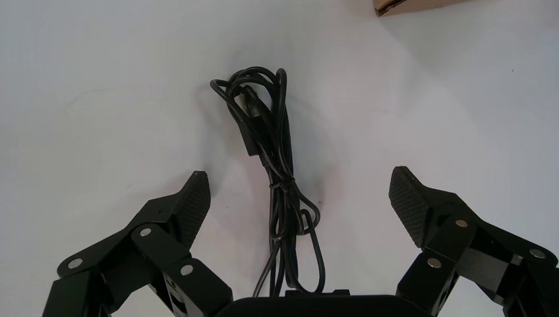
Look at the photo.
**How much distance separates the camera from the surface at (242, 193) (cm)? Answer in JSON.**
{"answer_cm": 16.7}

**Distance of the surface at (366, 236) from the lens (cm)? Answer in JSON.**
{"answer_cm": 20.3}

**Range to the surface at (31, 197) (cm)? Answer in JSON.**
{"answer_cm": 13.0}

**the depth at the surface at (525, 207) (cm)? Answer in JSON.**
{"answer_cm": 26.1}

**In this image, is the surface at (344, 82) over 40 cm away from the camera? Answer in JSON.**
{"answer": false}

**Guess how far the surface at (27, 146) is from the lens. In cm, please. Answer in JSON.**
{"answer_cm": 12.8}

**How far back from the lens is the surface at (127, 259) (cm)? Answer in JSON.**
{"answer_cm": 9.4}

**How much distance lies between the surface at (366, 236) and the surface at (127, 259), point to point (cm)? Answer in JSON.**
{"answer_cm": 15.7}

